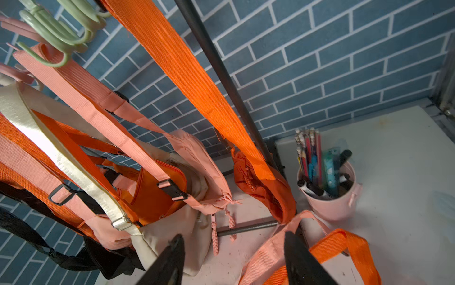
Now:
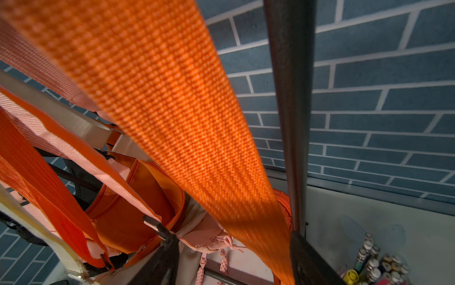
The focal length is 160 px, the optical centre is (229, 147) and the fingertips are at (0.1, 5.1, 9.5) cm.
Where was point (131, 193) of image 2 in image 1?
[146, 153]
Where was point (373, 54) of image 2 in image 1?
[264, 31]
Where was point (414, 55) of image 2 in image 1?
[283, 25]
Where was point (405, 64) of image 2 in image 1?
[282, 31]
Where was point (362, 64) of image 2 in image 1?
[263, 39]
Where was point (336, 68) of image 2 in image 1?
[251, 46]
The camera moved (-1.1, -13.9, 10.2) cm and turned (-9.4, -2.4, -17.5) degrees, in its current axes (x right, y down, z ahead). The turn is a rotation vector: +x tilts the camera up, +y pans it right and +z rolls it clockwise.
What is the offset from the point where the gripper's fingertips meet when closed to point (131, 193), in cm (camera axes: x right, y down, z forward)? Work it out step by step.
Same point in image 1: (146, 153)
Lens distortion: small
Corrected for the turn = (146, 153) rotated by (9.4, 2.4, 17.5) degrees = (159, 103)
Shift in y = 103 − 193 = -90 px
Pixels from centre = 103 − 147 = -44 px
Depth = (focal length × move down − pixels from centre × move ahead) / shift = (160 × (-13.9) − (-44) × 10.2) / (-90) = (-2224 − (-448.8)) / (-90) = -1775.2 / (-90) = 19.7 cm
Right of the camera ≈ -12.2 cm
Down from the camera ≈ 5.3 cm
Offset = (right, down, depth) − fingertips = (-12.2, 5.3, 19.7) − (0.1, 5.1, 9.5) = (-12.3, 0.2, 10.2) cm
Between the fingers? no
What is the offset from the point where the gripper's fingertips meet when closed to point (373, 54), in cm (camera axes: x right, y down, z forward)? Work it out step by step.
Same point in image 1: (264, 31)
Lens distortion: small, but non-square pixels can throw off triangulation
Depth ≈ 18.9 cm
Right of the camera ≈ 17.1 cm
Down from the camera ≈ -10.4 cm
Offset = (right, down, depth) − fingertips = (17.1, -10.4, 18.9) − (0.1, 5.1, 9.5) = (17.0, -15.5, 9.4) cm
Between the fingers? no
